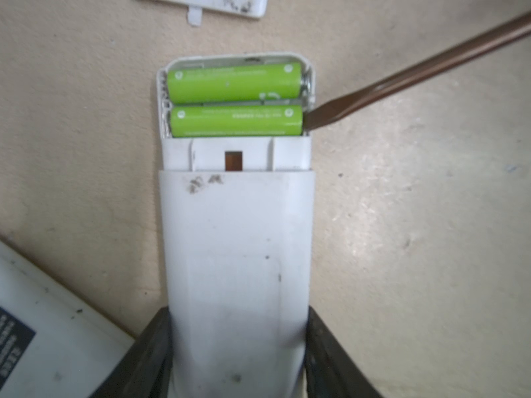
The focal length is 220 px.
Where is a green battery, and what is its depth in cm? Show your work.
Pixel: (263, 119)
Endpoints: (170, 122), (302, 120)
Span in pixels = √((302 − 170)² + (122 − 120)²) = 132 px
Real span ≈ 4.1 cm
Distance = focal length × real span / span in pixels = 220 × 4.1 / 132 = 6.8 cm
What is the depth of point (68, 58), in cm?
8.0
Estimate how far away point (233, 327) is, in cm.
7.5
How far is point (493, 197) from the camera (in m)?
0.081
